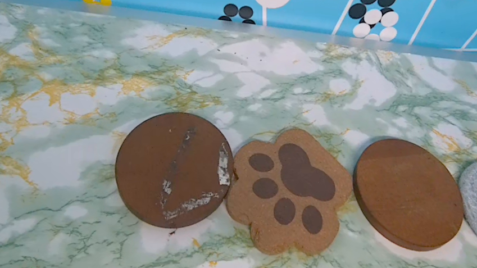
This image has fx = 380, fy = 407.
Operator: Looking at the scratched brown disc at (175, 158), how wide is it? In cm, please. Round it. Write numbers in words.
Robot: eleven centimetres
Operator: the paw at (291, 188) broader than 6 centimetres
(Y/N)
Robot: Y
